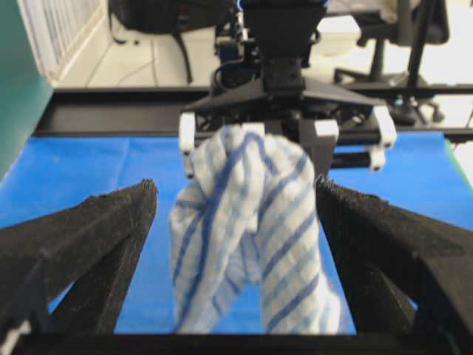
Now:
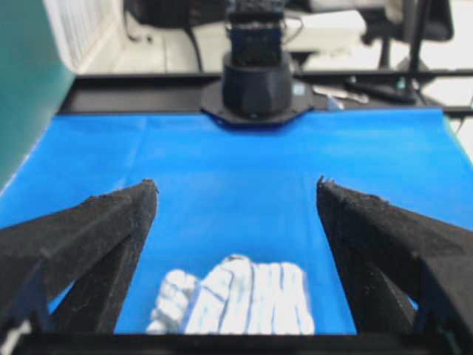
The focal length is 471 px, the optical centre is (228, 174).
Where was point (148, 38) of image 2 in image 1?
[136, 42]
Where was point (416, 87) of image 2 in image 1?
[414, 104]
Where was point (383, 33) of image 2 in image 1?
[376, 34]
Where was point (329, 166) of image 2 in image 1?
hidden
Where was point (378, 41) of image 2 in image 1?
[371, 43]
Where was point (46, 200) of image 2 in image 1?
hidden
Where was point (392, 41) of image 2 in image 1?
[386, 43]
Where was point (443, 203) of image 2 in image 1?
hidden
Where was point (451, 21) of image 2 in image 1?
[447, 24]
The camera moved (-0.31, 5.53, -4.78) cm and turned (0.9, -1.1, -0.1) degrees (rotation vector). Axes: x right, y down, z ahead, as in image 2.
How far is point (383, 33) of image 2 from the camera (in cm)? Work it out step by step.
In image 1: (376, 34)
Lens distortion: small
With the camera's turn undone = (376, 34) rotated by (-0.9, 1.1, 0.1) degrees = (386, 41)
Disparity in y = 41 − 33 = 8 px, too small to triangulate
Estimated depth ≈ 206.3 cm
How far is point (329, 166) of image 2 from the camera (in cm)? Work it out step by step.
In image 1: hidden, so can't triangulate
Estimated depth ≈ 69.3 cm
